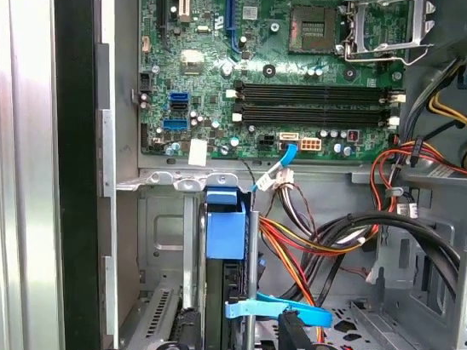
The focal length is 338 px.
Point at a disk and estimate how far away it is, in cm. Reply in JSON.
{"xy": [222, 285], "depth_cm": 19.5}
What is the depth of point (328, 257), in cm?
34.6
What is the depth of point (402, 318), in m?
0.309
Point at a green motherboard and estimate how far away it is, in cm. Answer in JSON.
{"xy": [283, 89], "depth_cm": 30.8}
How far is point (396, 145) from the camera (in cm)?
31.8
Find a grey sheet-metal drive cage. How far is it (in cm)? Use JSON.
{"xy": [159, 250], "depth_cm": 34.7}
